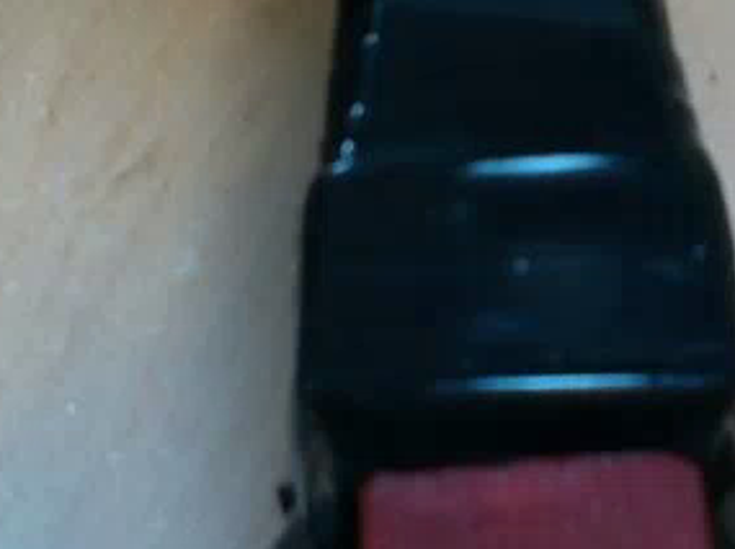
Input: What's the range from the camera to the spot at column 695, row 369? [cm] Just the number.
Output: 8.4
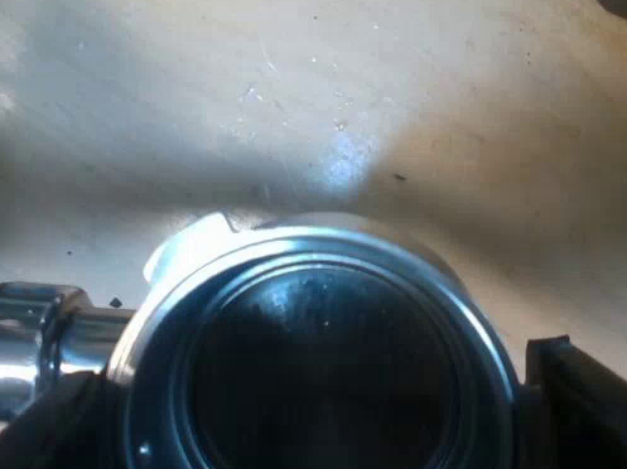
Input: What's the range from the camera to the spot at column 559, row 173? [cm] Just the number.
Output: 22.6
